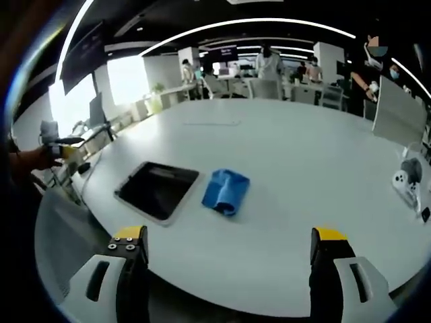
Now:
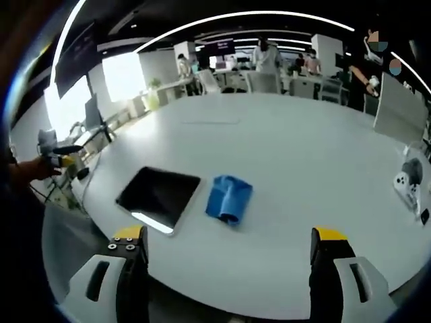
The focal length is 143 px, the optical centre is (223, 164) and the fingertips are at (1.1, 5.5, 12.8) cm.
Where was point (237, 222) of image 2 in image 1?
[233, 212]
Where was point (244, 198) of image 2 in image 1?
[241, 191]
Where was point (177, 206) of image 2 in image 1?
[174, 197]
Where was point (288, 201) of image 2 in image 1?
[285, 195]
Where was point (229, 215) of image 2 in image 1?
[226, 204]
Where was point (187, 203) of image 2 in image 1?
[184, 195]
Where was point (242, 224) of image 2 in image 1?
[239, 215]
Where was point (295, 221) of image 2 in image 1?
[292, 215]
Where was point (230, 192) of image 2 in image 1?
[227, 183]
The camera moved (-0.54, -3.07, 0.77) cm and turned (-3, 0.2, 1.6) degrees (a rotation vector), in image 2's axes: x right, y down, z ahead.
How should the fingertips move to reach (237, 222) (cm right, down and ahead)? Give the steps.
Same point in image 1: (233, 212)
Lens distortion: too large to triangulate
Depth ~ 22.9 cm
Right of the camera ~ 2.4 cm
Down from the camera ~ 9.8 cm
From the fingertips = (right, down, depth) - fingertips = (2.4, 9.8, 22.9) - (1.1, 5.5, 12.8) = (1.3, 4.3, 10.1) cm
Is that point where the fingertips would close? no
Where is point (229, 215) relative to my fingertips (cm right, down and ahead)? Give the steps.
Same point in image 1: (226, 204)
Lens distortion: small
Without the rotation = (226, 204) rotated by (3, -0.2, -1.6) degrees = (226, 196)
Shift in y = 196 - 215 = -19 px
Pixels from centre = 196 - 164 = 32 px
Depth = (focal length * move down - pixels from centre * move ahead) / shift = (143 * (-3.07) - 32 * 0.77) / (-19) = (-439.01 - 24.64) / (-19) = -463.65 / (-19) = 24.4 cm
Right of the camera ~ 1.2 cm
Down from the camera ~ 9.1 cm
From the fingertips = (right, down, depth) - fingertips = (1.2, 9.1, 24.4) - (1.1, 5.5, 12.8) = (0.1, 3.6, 11.6) cm
Is that point where the fingertips would close? no
